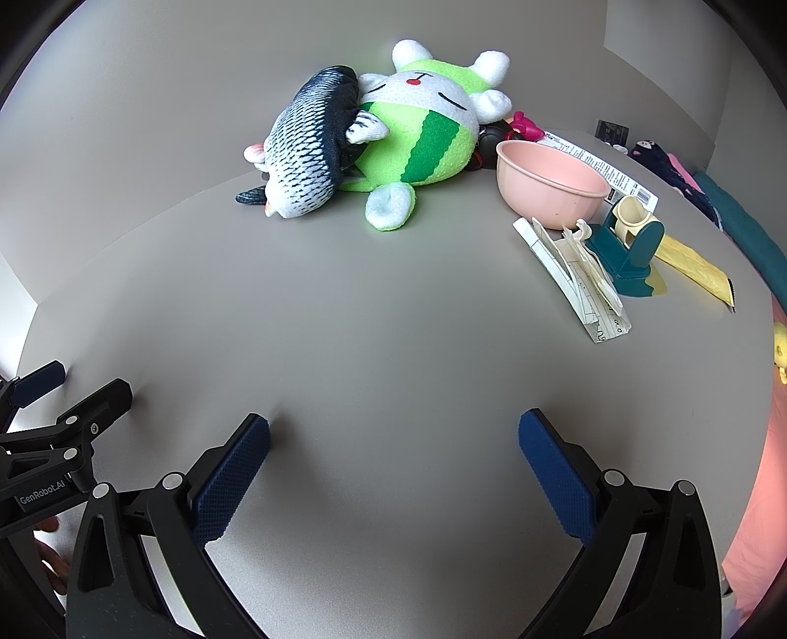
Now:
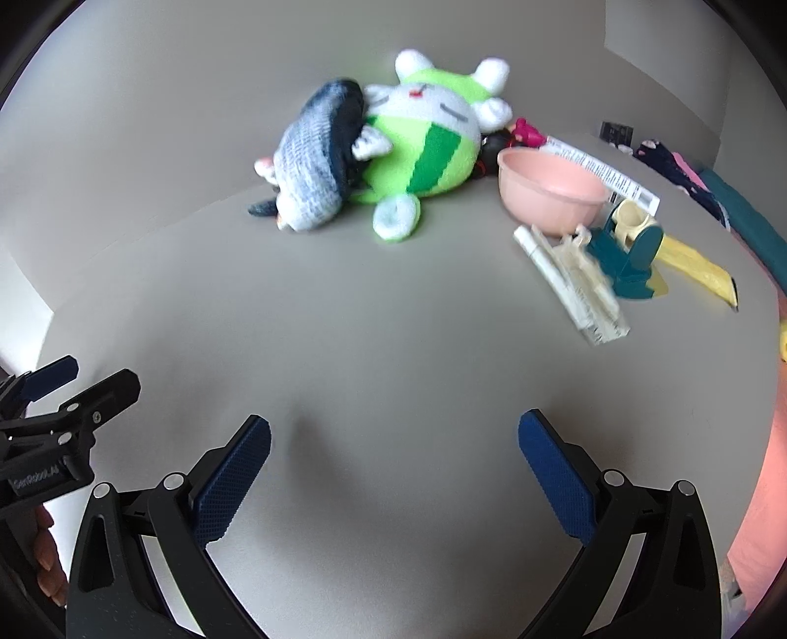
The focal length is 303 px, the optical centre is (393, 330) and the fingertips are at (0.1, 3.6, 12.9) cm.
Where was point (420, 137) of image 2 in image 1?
[417, 124]
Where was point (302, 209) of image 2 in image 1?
[291, 195]
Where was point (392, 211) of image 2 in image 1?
[386, 199]
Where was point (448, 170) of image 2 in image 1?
[445, 159]
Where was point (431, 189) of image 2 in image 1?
[426, 179]
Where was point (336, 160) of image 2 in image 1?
[329, 146]
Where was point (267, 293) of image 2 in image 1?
[252, 283]
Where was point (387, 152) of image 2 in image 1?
[383, 137]
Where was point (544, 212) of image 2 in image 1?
[545, 204]
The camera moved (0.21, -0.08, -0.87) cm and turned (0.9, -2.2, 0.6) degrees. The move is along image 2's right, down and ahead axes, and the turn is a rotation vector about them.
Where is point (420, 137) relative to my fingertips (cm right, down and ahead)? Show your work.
In image 1: (417, 124)
Lens distortion: too large to triangulate
Estimated depth ≈ 16.5 cm
Right of the camera ≈ 1.7 cm
Down from the camera ≈ -12.5 cm
Offset = (right, down, depth) - fingertips = (1.7, -12.5, 16.5) - (0.1, 3.6, 12.9) = (1.6, -16.1, 3.6) cm
Is that point where the fingertips would close? no
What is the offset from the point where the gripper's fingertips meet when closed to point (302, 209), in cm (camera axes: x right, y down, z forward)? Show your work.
In image 1: (291, 195)
Lens distortion: too large to triangulate
Estimated depth ≈ 16.7 cm
Right of the camera ≈ -5.5 cm
Down from the camera ≈ -7.4 cm
Offset = (right, down, depth) - fingertips = (-5.5, -7.4, 16.7) - (0.1, 3.6, 12.9) = (-5.6, -11.0, 3.8) cm
Is that point where the fingertips would close? no
